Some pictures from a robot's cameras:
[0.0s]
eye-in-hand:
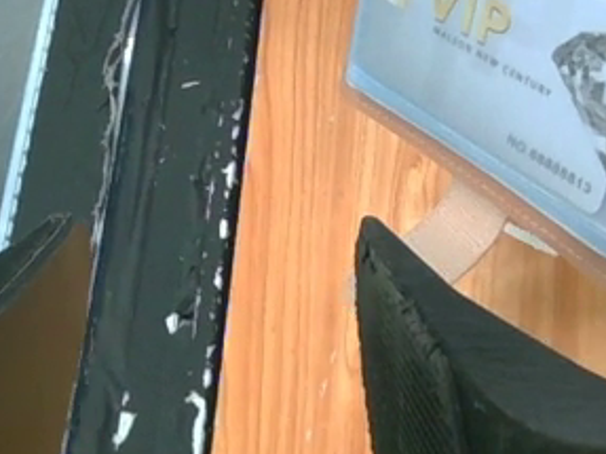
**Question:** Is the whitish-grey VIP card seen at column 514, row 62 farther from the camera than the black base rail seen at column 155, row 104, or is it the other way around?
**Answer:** black base rail

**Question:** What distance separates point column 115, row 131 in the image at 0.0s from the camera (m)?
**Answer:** 0.41

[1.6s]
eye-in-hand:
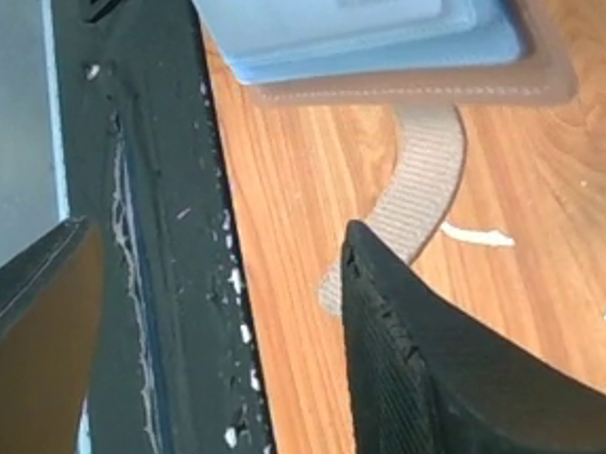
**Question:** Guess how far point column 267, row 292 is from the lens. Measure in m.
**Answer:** 0.38

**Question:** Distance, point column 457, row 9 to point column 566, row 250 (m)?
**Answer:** 0.16

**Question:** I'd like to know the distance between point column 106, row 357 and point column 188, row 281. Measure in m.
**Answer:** 0.07

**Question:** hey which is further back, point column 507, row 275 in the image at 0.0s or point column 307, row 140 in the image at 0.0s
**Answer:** point column 307, row 140 in the image at 0.0s

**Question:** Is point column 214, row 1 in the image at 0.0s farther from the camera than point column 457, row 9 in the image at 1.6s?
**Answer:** yes

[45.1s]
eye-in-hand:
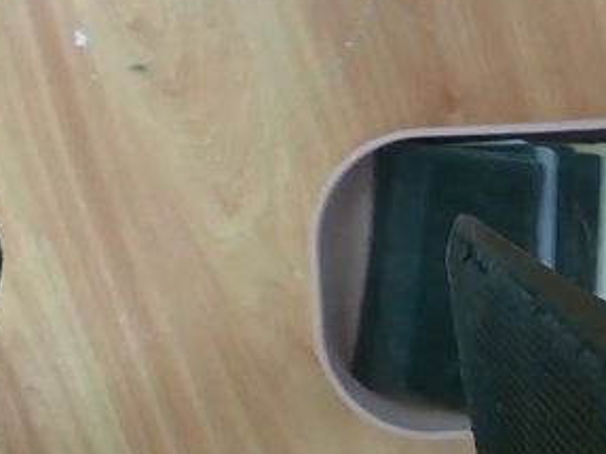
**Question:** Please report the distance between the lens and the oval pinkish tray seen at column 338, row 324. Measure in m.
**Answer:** 0.32

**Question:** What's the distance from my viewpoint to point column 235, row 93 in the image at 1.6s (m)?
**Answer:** 0.41

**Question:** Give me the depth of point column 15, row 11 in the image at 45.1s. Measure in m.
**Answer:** 0.34

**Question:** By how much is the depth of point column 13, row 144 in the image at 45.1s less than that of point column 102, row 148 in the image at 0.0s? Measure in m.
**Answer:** 0.06

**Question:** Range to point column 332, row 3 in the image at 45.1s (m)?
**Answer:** 0.33

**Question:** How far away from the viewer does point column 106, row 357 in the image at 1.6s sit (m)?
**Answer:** 0.45

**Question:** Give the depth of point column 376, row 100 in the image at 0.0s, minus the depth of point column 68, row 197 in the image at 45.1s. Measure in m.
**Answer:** -0.08

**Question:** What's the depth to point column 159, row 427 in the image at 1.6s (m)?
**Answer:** 0.41

